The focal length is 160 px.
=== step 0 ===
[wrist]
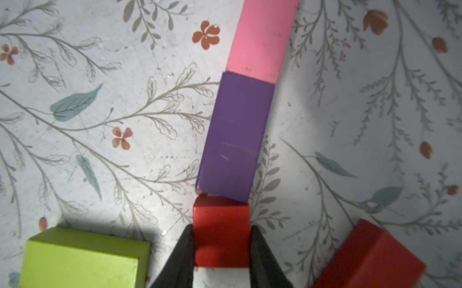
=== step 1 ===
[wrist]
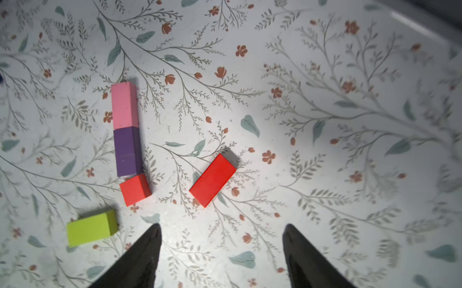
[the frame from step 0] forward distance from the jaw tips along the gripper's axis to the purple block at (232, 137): 1.3 cm
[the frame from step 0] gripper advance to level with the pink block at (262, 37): 3.5 cm
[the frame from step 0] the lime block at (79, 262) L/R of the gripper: Left
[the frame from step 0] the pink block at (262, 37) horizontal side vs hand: Right
